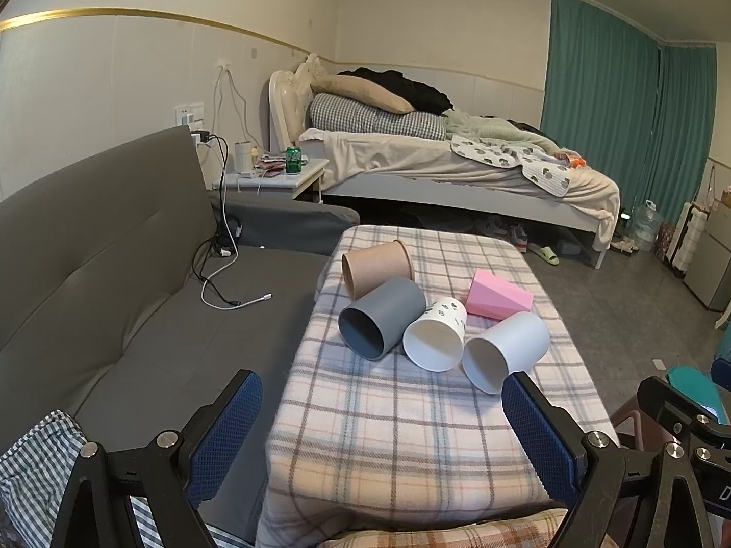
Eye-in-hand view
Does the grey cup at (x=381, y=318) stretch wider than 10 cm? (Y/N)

N

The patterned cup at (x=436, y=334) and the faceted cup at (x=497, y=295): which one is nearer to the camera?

The patterned cup

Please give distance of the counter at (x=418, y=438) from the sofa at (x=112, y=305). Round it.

Around 73 cm

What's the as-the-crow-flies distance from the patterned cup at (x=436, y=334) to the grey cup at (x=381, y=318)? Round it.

Around 6 cm

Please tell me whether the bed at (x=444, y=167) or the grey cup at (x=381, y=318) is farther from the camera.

The bed

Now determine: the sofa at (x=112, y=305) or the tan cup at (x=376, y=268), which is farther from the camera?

The sofa

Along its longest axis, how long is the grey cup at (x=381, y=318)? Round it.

Around 12 cm

